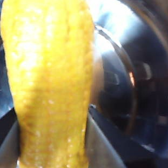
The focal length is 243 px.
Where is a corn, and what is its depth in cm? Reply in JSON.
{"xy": [47, 81], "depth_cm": 10.2}
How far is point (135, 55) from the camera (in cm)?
16.5
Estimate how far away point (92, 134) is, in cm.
10.8
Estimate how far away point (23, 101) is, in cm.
10.7
